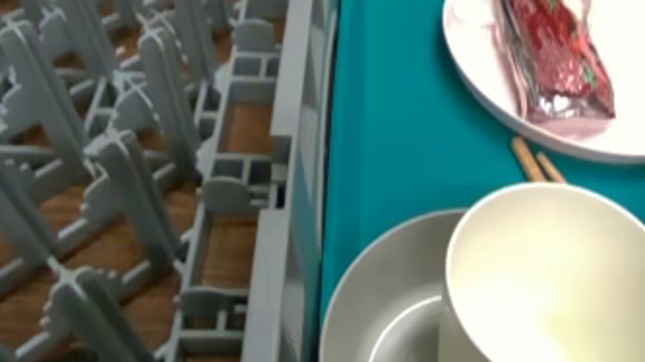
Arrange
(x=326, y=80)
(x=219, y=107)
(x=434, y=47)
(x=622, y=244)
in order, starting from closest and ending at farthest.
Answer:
1. (x=622, y=244)
2. (x=326, y=80)
3. (x=219, y=107)
4. (x=434, y=47)

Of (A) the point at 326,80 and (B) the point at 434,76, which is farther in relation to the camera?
(B) the point at 434,76

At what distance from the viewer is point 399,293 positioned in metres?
0.27

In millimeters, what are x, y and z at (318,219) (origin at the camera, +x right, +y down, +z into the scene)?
(-1, 17, 276)

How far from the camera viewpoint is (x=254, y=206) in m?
0.30

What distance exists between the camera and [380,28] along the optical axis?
0.39 meters

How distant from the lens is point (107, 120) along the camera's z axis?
13.18 inches

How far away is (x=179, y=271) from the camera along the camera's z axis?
0.916 ft

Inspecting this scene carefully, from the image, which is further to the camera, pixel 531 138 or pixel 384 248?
pixel 531 138

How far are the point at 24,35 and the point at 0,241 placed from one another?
10.4 centimetres

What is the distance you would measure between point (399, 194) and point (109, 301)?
156 mm

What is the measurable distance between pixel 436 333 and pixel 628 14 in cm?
25.7

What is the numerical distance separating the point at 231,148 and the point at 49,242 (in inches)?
3.74

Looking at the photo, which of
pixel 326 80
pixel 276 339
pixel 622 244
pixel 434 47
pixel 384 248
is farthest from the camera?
pixel 434 47

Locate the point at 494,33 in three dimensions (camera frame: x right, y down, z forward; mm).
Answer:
(106, -90, 373)

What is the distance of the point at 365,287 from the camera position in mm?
253

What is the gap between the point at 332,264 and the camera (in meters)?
0.28

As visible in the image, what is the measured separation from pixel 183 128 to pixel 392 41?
0.499 feet

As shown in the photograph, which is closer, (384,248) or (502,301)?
(502,301)

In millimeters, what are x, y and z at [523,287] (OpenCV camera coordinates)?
(69, 37, 210)

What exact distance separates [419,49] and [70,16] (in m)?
0.19

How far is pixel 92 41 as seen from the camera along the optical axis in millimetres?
327

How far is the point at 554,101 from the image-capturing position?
1.045 feet
